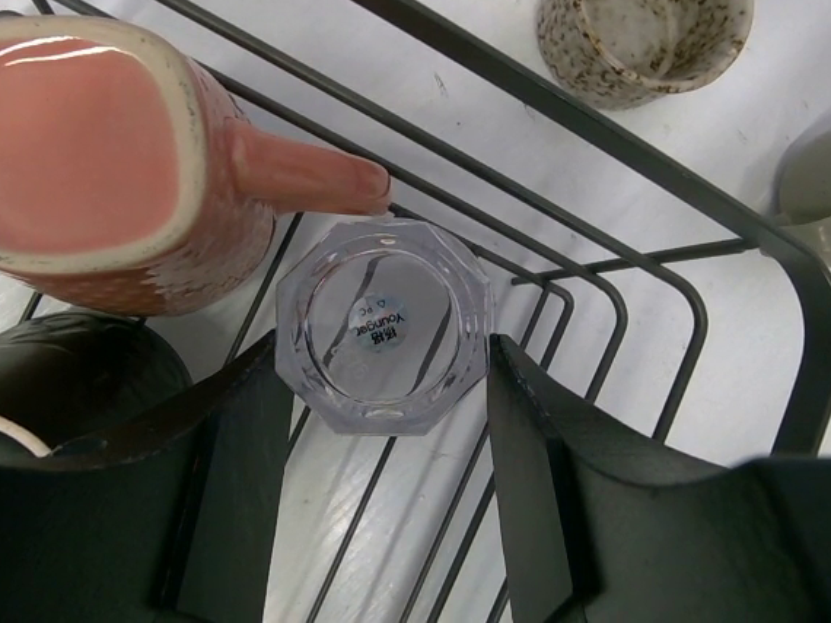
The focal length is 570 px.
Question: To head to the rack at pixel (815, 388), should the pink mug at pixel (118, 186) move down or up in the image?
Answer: down

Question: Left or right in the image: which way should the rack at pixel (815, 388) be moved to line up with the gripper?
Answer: left

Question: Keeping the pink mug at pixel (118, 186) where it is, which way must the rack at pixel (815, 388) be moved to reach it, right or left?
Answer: left

